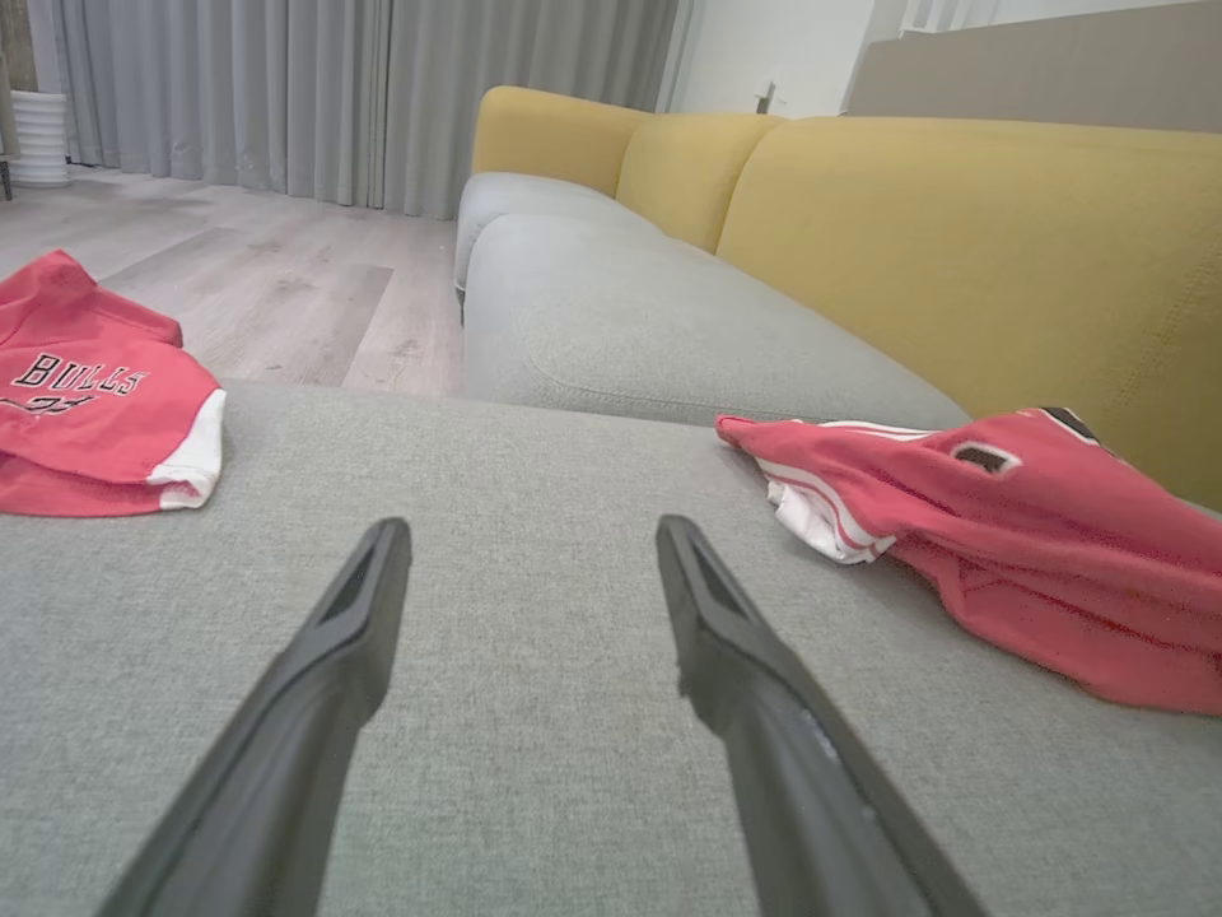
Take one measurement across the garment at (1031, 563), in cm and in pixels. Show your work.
Actual size ≈ 9.0 cm
Edges: (989, 641), (1097, 441)
Size in pixels = sqrt((1097 - 989)^2 + (641 - 441)^2) = 227 px
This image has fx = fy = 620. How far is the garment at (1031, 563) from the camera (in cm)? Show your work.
Depth = focal length * actual size / size in pixels = 620 * 9.0 / 227 = 24.6 cm
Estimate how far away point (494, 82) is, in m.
3.157
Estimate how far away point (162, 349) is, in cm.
34.9
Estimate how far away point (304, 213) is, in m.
2.936
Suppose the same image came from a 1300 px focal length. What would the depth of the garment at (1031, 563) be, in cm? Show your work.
Depth = focal length * actual size / size in pixels = 1300 * 9.0 / 227 = 51.5 cm
